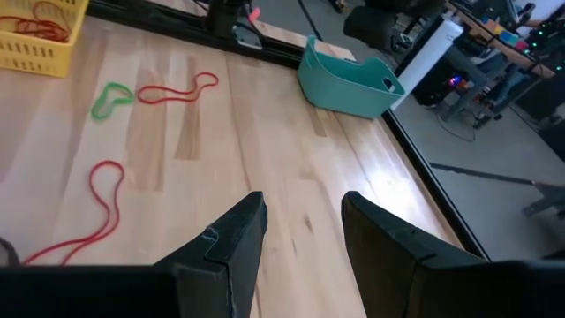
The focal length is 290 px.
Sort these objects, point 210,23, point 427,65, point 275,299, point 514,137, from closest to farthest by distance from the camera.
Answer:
1. point 275,299
2. point 210,23
3. point 427,65
4. point 514,137

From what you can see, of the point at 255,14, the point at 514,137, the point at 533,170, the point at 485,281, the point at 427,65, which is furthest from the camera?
the point at 514,137

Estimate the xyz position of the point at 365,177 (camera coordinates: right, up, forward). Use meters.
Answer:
(0.139, -0.035, 0.471)

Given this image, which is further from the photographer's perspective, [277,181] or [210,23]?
[210,23]

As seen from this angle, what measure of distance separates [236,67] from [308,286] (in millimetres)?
392

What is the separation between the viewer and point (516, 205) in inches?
97.32

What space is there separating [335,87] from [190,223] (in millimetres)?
342

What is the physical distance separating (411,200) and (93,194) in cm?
45.1

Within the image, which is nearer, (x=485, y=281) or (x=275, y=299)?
(x=485, y=281)

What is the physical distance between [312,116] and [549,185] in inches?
150.89

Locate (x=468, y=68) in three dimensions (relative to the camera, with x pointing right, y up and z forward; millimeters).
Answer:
(1873, 879, 2846)

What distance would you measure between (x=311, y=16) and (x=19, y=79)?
11.970 feet

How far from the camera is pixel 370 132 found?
22.52 inches

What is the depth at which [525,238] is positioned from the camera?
2.18 m

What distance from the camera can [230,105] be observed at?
0.45 metres

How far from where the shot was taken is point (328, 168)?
44.7 centimetres

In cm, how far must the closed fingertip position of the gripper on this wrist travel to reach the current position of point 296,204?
26.8

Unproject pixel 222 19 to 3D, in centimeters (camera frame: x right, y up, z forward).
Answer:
(-10.4, 24.5, 51.5)

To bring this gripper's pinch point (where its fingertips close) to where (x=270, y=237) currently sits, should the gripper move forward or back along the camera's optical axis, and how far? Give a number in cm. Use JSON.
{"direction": "forward", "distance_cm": 21.7}

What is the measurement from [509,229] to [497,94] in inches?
66.99

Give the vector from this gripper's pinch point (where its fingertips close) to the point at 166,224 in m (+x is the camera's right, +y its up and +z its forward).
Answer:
(-0.125, -0.050, 0.178)

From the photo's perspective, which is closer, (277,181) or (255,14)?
(277,181)

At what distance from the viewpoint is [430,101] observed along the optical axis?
3121 mm

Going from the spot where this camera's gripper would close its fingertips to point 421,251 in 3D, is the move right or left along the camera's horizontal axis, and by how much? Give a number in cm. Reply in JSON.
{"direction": "right", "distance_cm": 2.1}

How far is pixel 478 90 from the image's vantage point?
287.4 centimetres

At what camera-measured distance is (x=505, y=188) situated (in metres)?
2.60

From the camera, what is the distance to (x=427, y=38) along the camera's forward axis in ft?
5.64
